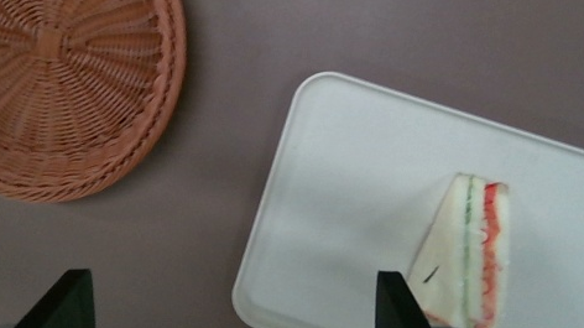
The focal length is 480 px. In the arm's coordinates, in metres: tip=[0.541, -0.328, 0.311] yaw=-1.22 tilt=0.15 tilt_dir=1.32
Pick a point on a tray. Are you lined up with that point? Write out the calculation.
Tray: pixel (368, 159)
Going straight down, the gripper lands at: (298, 150)
Error right in the picture ≈ 0.067 m
Error up in the picture ≈ -0.007 m
Picture right, in the arm's axes = (cos(yaw), sin(yaw)) = (cos(-1.22), sin(-1.22)) = (0.344, -0.939)
Picture up, in the arm's axes = (-sin(yaw), cos(yaw)) = (0.939, 0.344)
Move = error right · picture right + error up · picture up = 0.067 · (0.344, -0.939) + (-0.007) · (0.939, 0.344) = (0.016, -0.065) m
Goal = tip + move = (0.541, -0.328) + (0.016, -0.065) = (0.557, -0.393) m
Distance to move = √(0.016² + (-0.065)²) = 0.067 m
Lined up (within 0.02 m)? 0.067 ≥ 0.02, so no
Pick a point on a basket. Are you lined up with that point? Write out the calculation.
Basket: pixel (36, 29)
Going straight down, the gripper lands at: (298, 150)
Error right in the picture ≈ -0.255 m
Error up in the picture ≈ 0.122 m
Picture right, in the arm's axes = (cos(yaw), sin(yaw)) = (cos(-1.22), sin(-1.22)) = (0.344, -0.939)
Picture up, in the arm's axes = (-sin(yaw), cos(yaw)) = (0.939, 0.344)
Move = error right · picture right + error up · picture up = -0.255 · (0.344, -0.939) + 0.122 · (0.939, 0.344) = (0.027, 0.281) m
Goal = tip + move = (0.541, -0.328) + (0.027, 0.281) = (0.568, -0.047) m
Distance to move = √(0.027² + 0.281²) = 0.282 m
Lined up (within 0.02 m)? 0.282 ≥ 0.02, so no
